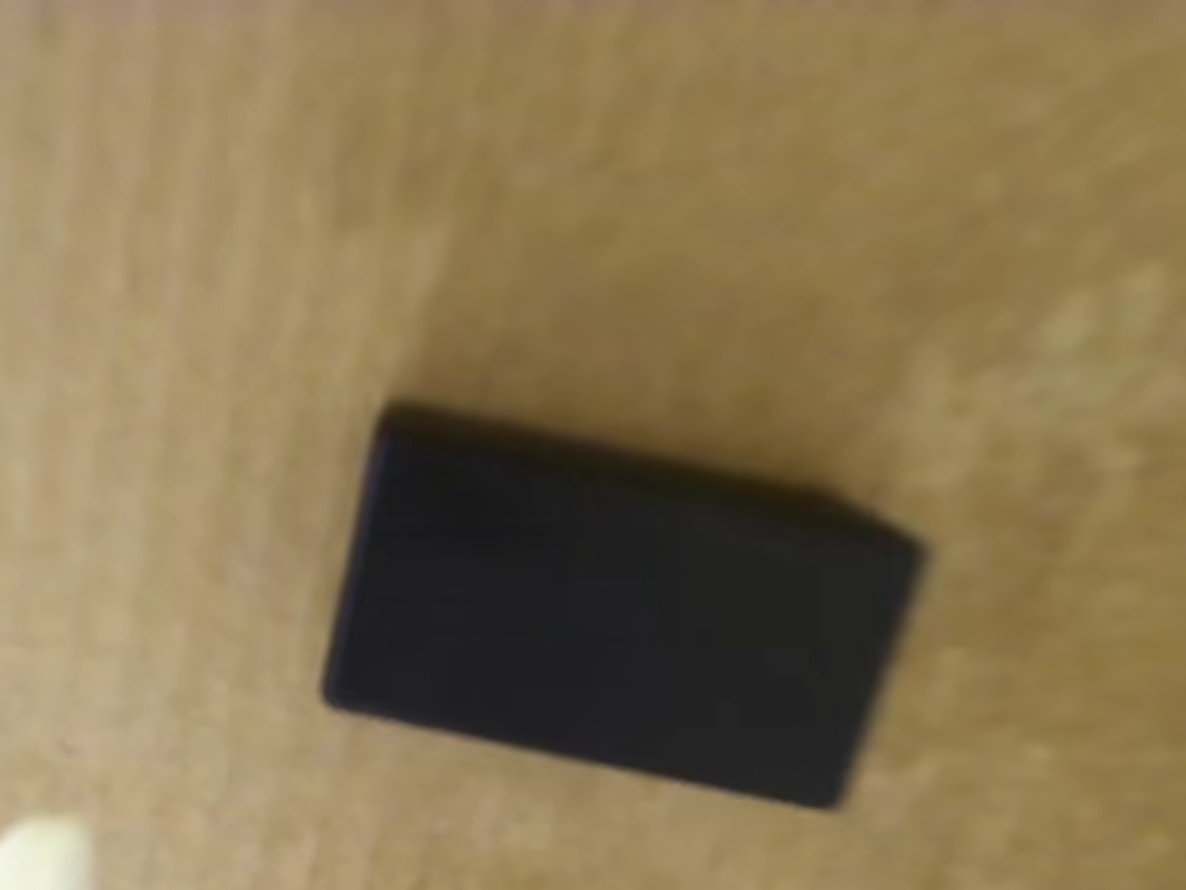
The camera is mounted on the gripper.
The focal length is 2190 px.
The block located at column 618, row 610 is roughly 2.1 cm across.
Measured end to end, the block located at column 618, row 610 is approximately 3.6 cm.
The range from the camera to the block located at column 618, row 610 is 14.4 cm.
